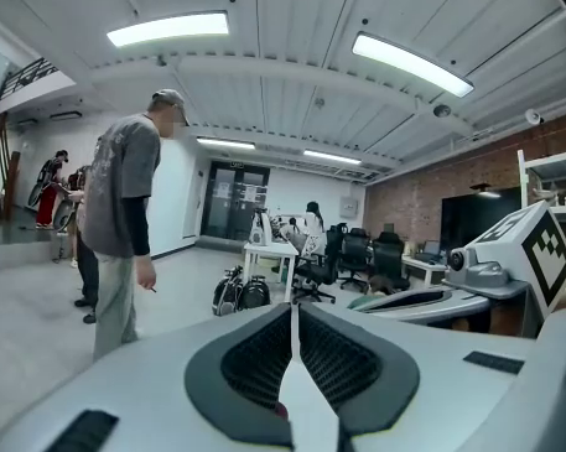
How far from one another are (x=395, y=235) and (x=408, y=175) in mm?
1758

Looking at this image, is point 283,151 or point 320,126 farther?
point 283,151

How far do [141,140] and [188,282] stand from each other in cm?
244.6

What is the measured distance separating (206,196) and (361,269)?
4116 millimetres

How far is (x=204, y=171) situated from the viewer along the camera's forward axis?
15.396 feet

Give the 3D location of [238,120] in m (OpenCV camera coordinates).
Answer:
(-0.900, -2.067, 3.319)

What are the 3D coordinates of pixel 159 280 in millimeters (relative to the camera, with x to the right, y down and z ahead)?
(-1786, 806, 2413)

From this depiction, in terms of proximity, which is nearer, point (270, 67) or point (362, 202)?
point (270, 67)

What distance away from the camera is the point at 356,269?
10.783ft

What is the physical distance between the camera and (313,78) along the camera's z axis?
1.715 metres

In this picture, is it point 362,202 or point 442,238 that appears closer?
point 442,238

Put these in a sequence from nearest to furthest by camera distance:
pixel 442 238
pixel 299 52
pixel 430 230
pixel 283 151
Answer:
pixel 299 52, pixel 442 238, pixel 430 230, pixel 283 151

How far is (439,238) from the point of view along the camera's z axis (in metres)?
2.547

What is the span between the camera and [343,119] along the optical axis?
8.924ft

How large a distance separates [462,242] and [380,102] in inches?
82.40

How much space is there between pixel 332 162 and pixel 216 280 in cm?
361.5

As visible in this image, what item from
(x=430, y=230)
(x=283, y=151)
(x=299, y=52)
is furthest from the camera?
(x=283, y=151)

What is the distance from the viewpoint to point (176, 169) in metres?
3.554

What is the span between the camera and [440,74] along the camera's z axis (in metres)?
0.985

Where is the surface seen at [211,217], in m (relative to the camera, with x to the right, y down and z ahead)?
(-1.911, -0.217, 4.812)

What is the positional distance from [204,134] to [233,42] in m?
2.527

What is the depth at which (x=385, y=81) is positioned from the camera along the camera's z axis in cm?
165.0

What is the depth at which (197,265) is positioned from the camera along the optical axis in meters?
3.465
